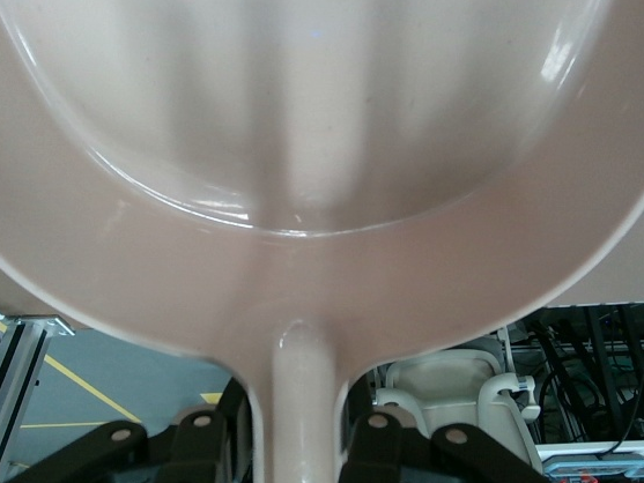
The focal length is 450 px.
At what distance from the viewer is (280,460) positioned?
126 mm

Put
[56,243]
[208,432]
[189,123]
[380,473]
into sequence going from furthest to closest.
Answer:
1. [189,123]
2. [56,243]
3. [208,432]
4. [380,473]

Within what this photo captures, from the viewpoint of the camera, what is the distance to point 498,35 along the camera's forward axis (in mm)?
141

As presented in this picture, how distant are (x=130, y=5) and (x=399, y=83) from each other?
0.090 m

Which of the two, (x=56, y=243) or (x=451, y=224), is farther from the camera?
(x=451, y=224)

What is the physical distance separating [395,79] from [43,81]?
0.387 feet

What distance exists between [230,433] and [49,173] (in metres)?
0.101

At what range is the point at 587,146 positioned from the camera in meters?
0.135

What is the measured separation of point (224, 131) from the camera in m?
0.161

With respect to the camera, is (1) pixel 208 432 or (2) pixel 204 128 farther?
(2) pixel 204 128

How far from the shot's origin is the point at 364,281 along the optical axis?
159mm

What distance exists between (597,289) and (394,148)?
48.6 cm

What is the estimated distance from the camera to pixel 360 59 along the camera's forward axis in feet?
0.485

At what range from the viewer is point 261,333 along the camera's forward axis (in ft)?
0.480

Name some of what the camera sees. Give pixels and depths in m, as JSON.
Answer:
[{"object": "dustpan", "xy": [302, 124], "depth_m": 0.159}]

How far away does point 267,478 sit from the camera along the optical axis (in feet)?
0.411

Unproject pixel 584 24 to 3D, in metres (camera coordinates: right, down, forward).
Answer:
(0.081, -0.067, 0.135)

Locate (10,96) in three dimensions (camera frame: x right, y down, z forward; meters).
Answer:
(-0.098, -0.046, 0.141)
